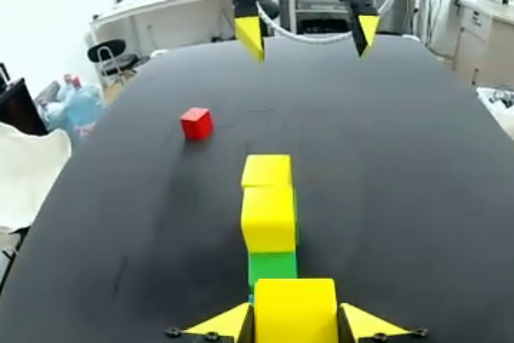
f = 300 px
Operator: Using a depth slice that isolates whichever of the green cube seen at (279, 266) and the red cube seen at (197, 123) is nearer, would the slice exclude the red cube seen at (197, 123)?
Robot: yes
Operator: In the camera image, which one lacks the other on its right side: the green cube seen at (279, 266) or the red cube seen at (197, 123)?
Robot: the green cube
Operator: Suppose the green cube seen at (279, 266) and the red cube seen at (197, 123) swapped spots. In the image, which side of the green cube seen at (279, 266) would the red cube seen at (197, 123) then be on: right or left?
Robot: right
